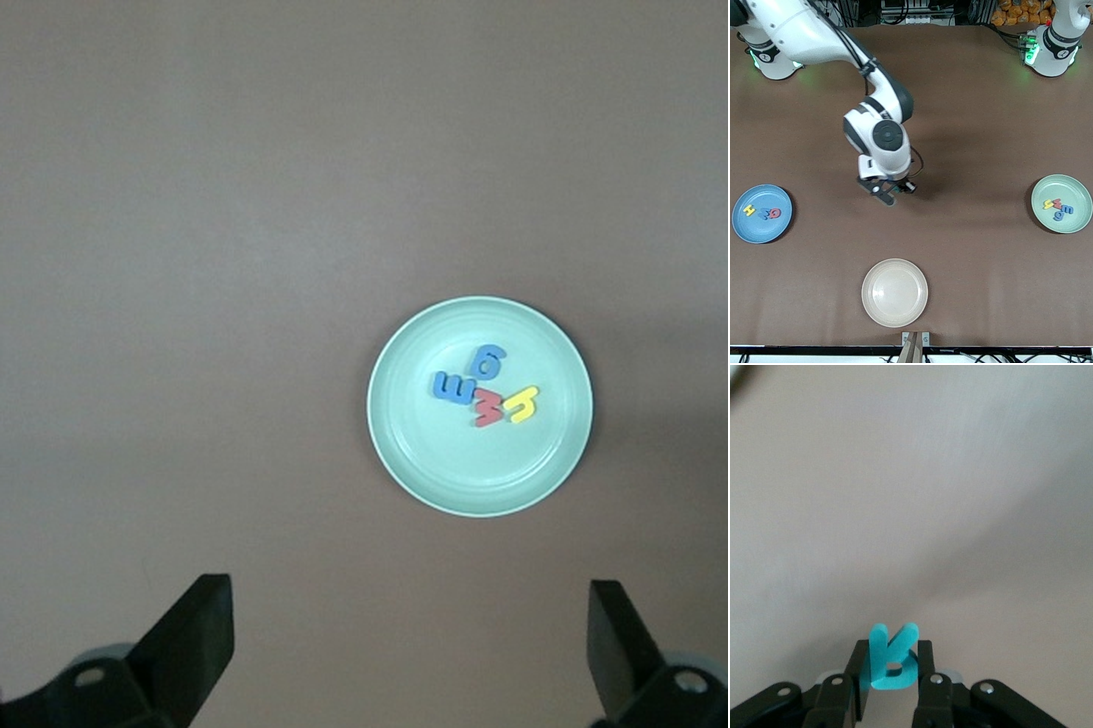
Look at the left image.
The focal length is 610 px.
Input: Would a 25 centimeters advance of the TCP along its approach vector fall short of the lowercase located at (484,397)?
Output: yes
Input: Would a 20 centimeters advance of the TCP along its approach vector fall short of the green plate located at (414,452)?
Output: yes
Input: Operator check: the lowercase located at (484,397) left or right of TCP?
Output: right
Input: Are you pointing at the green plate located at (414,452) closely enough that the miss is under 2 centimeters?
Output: no
